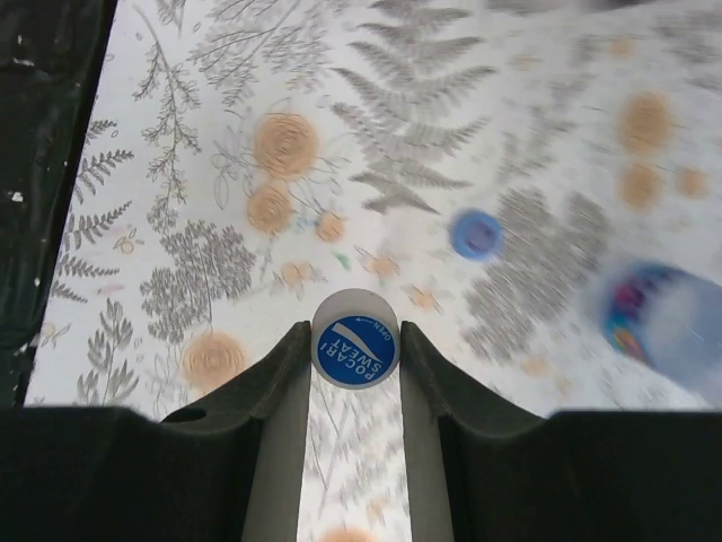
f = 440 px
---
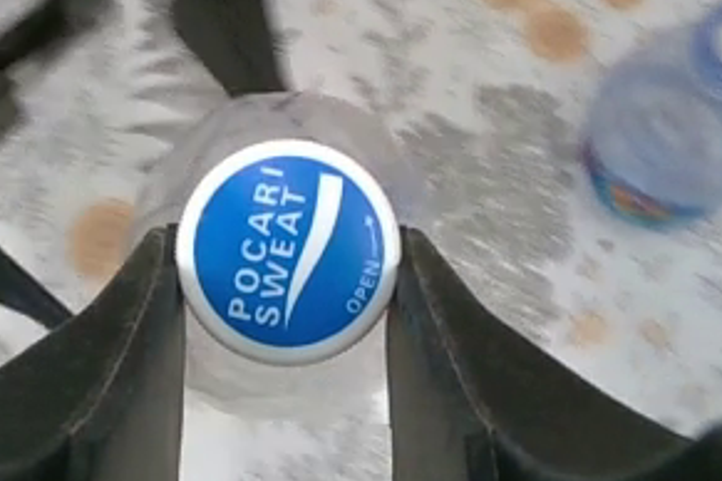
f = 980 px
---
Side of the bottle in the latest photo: right.
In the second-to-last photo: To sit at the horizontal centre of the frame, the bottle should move left.
